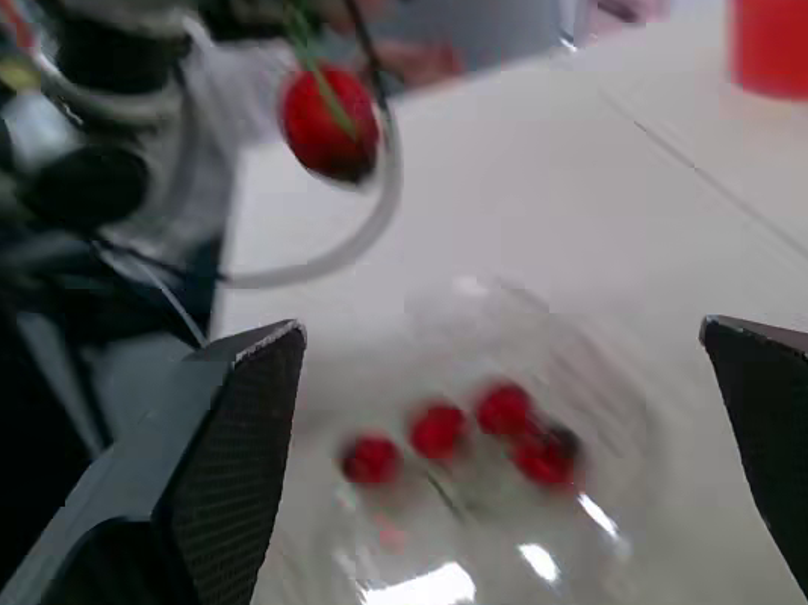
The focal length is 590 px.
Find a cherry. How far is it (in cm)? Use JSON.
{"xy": [372, 459], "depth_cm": 30.3}
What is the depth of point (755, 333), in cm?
8.7
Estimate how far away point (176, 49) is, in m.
0.310
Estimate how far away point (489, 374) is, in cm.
34.0
